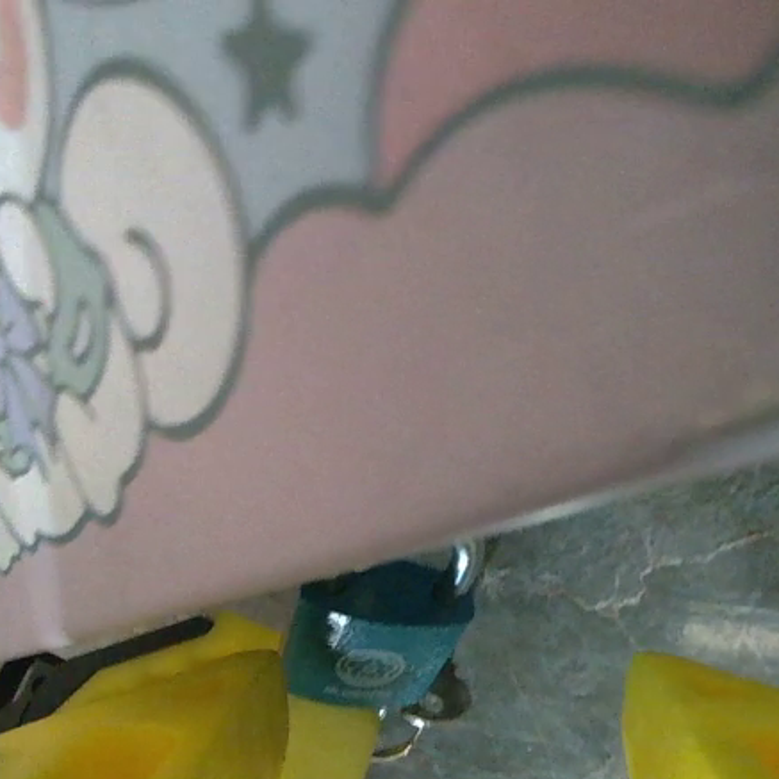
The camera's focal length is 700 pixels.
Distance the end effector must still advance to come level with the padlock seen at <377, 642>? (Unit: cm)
0.9 centimeters.
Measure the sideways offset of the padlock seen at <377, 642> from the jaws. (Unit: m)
0.012 meters to the left.
